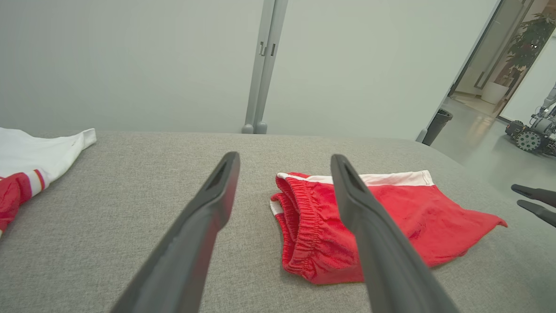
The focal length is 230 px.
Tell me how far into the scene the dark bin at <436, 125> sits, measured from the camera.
47.5in

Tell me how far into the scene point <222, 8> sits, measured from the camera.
21.0in

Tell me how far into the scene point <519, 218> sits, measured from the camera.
15.8in

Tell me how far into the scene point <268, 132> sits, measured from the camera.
31.7in

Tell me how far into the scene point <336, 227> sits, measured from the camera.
8.2in

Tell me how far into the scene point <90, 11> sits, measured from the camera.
17.3in

